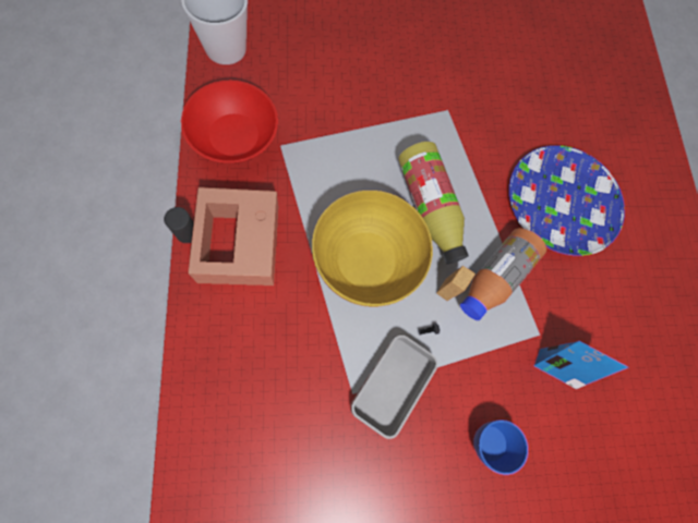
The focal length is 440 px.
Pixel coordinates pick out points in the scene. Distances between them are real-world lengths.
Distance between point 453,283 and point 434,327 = 6.8 cm
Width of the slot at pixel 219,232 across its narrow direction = 3.9 cm
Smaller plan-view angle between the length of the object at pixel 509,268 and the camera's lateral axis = 47°
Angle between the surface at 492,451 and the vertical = 90°
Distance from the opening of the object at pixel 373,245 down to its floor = 5.5 cm
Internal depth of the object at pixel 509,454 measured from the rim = 3.7 cm
